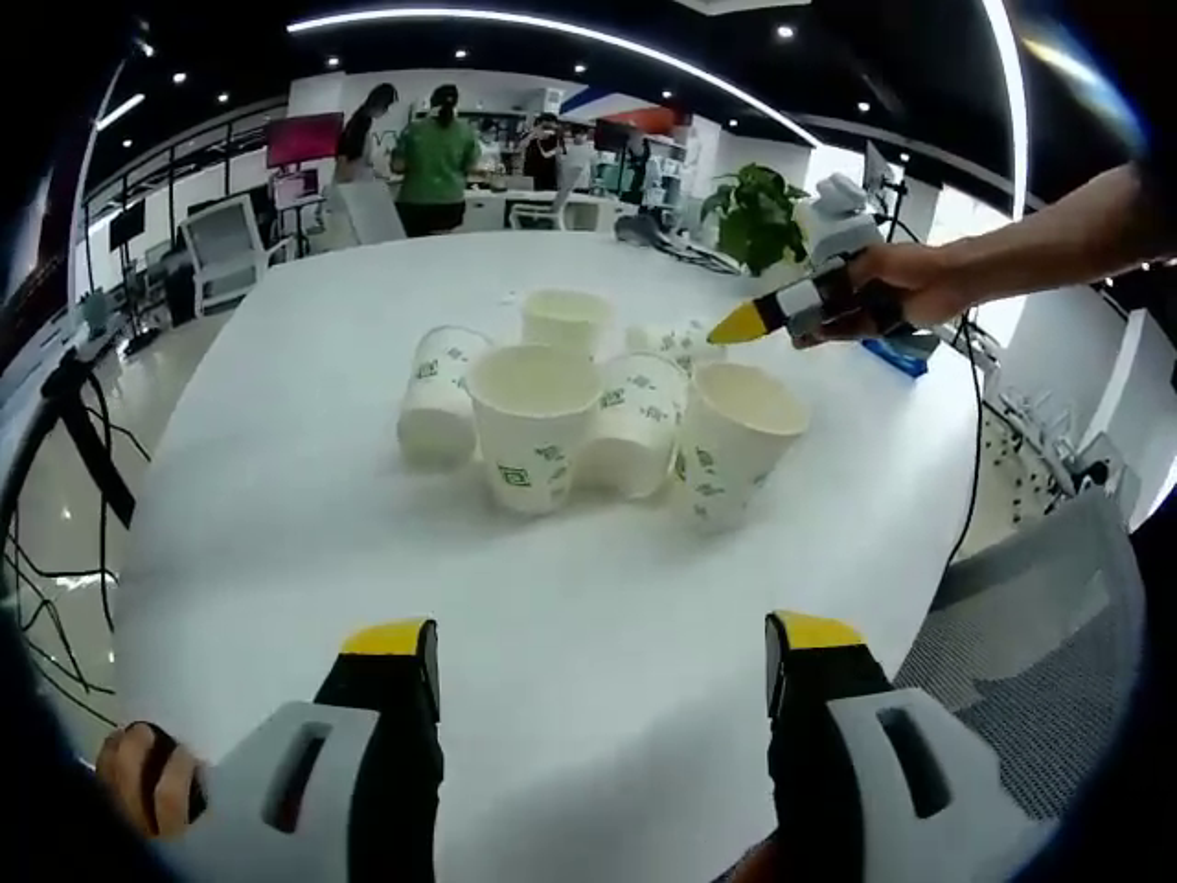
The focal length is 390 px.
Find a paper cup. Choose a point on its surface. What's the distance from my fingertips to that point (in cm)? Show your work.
Where the fingertips would meet: at (591, 589), depth ≈ 12.4 cm
Paper cup: at (537, 394), depth ≈ 22.2 cm
Forward = object depth − fingertip depth = 22.2 − 12.4 = 9.8 cm
Right of the fingertips ≈ -3.3 cm
Down from the fingertips ≈ -7.7 cm
Total distance = √(forward² + right² + down²) = √(9.8² + (-3.3)² + (-7.7)²) = 12.9 cm
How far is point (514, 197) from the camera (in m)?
2.409
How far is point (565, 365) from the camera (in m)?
0.225
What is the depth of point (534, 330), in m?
0.280
